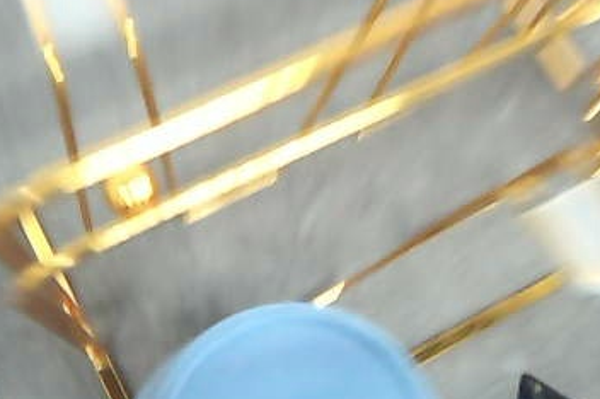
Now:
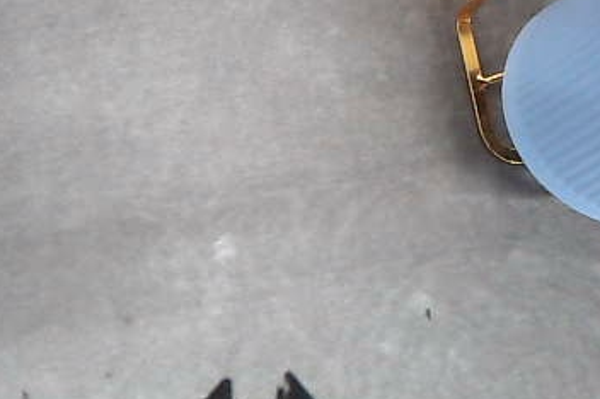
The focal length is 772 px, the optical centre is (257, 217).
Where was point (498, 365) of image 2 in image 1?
out of view
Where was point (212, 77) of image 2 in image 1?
out of view
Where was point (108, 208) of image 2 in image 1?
out of view
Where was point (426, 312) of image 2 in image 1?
out of view
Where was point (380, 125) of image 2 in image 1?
out of view
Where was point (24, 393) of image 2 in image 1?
out of view
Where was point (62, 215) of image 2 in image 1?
out of view
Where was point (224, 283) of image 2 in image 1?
out of view
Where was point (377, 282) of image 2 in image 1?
out of view
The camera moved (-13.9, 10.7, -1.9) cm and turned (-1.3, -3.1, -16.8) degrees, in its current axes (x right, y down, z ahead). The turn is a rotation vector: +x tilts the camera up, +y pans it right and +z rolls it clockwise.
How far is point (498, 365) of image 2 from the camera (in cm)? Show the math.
Same point in image 1: out of view, so can't triangulate
Depth by eye ≈ 29.2 cm
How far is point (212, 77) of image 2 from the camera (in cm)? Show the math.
Same point in image 1: out of view, so can't triangulate
Depth by eye ≈ 30.1 cm
